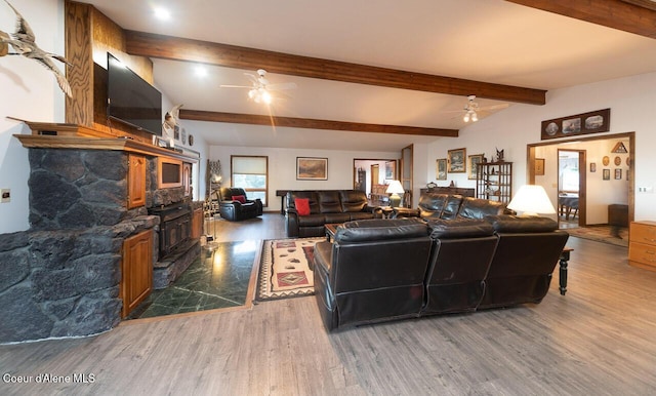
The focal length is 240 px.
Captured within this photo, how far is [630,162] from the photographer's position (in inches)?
168

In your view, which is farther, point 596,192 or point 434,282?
point 596,192

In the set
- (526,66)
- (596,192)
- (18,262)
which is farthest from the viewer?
(596,192)

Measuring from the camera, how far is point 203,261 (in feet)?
12.1

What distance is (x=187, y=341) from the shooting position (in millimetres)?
1878

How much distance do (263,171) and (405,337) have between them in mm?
7979

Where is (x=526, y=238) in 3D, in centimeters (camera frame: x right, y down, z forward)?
(167, 34, 205)

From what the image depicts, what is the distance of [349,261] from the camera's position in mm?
1747

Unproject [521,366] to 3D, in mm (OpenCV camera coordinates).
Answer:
(1286, 1122, 1621)

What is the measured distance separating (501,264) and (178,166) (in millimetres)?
4131

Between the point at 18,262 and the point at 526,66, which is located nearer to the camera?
the point at 18,262

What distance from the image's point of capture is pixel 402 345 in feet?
6.04

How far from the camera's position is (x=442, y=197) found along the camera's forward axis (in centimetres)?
498

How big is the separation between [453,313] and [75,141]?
3598mm

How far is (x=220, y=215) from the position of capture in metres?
7.48

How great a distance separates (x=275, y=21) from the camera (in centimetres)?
279

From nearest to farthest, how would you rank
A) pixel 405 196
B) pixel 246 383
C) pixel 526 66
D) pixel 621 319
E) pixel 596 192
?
pixel 246 383 → pixel 621 319 → pixel 526 66 → pixel 596 192 → pixel 405 196

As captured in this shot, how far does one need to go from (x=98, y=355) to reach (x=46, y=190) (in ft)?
4.69

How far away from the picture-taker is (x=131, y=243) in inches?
87.0

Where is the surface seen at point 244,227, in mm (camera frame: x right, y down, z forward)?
(-2159, 755, 6297)

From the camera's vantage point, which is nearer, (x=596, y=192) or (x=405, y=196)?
(x=596, y=192)

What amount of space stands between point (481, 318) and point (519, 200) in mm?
1362

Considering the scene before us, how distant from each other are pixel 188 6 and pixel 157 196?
2.09m
